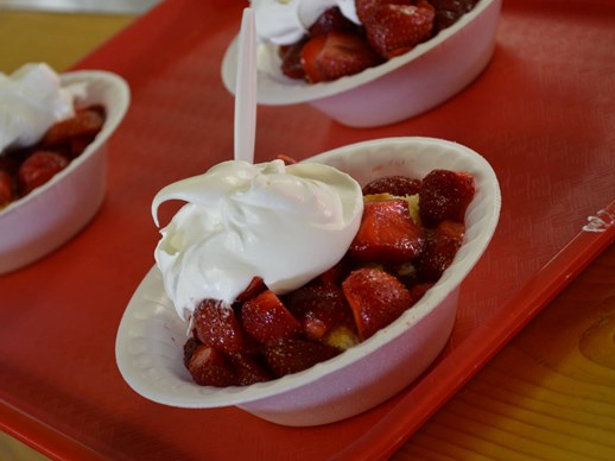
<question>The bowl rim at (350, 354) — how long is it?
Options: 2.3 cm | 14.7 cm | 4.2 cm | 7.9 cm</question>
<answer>14.7 cm</answer>
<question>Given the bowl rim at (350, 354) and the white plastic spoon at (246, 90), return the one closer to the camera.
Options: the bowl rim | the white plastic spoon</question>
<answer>the bowl rim</answer>
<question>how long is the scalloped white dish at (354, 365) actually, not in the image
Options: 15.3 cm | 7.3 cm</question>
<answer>15.3 cm</answer>
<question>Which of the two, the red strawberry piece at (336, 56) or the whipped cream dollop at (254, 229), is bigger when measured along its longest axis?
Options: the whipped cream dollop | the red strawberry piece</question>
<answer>the whipped cream dollop</answer>
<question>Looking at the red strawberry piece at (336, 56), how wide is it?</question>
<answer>2.3 cm</answer>
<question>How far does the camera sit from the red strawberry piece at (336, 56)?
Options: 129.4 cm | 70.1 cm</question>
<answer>70.1 cm</answer>
